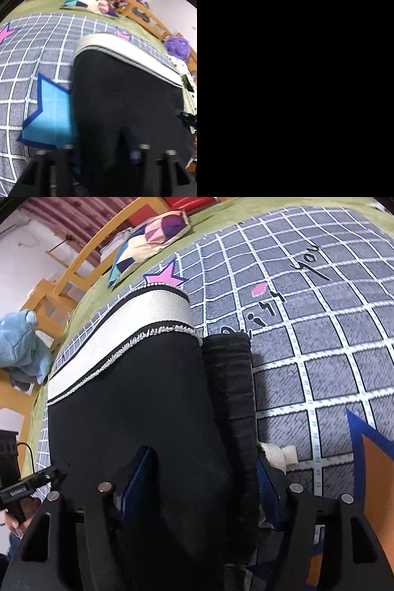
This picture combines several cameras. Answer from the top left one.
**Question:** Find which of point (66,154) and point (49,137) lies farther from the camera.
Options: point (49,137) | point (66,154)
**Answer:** point (49,137)

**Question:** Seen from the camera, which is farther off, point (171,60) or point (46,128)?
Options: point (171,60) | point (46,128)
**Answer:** point (171,60)

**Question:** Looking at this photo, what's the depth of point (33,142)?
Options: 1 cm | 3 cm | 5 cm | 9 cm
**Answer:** 9 cm

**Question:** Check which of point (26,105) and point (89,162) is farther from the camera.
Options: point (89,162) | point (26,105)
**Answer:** point (26,105)

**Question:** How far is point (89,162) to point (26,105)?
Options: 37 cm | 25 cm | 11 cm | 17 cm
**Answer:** 11 cm

